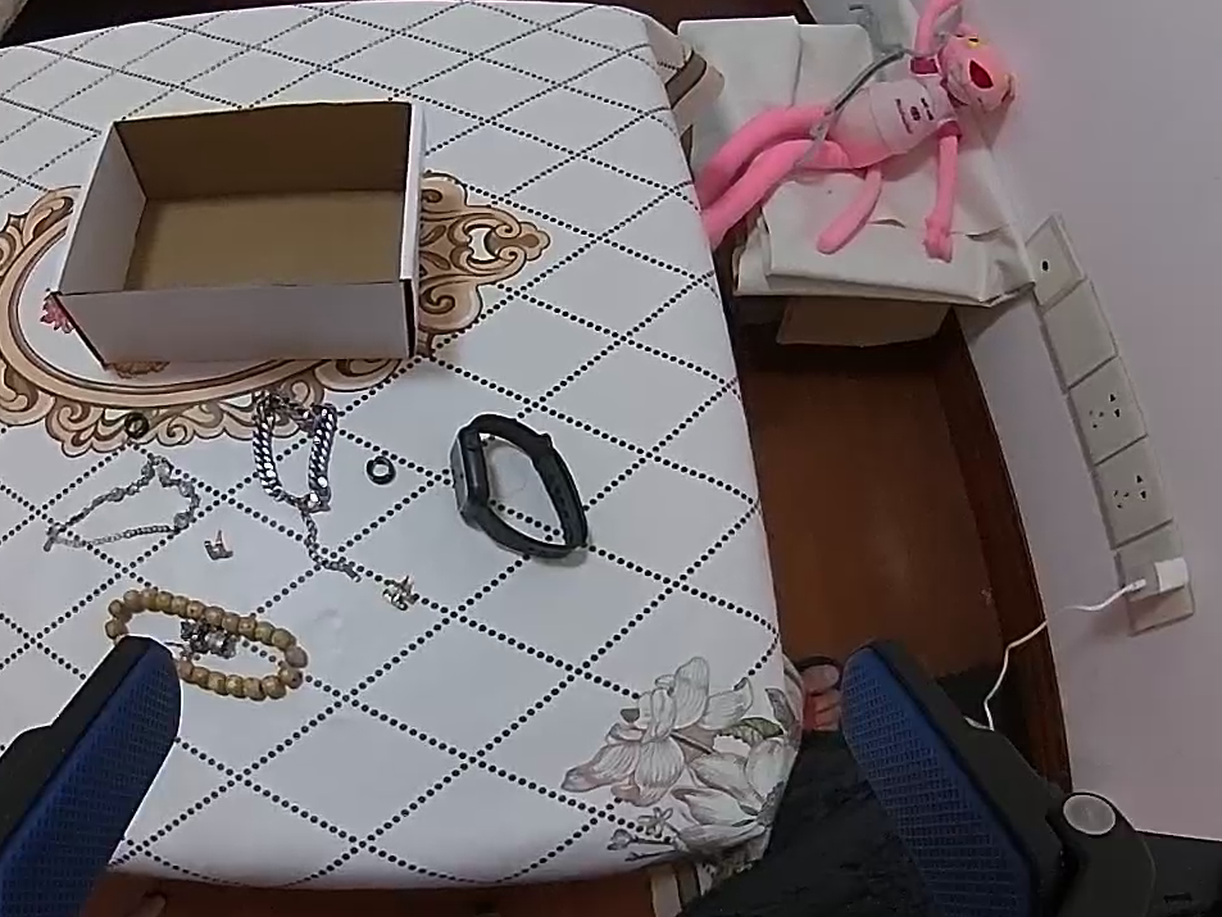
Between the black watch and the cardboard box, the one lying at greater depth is the cardboard box.
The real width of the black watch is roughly 55 mm.
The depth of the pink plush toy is 781 mm.
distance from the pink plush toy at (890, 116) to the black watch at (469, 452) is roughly 713 mm
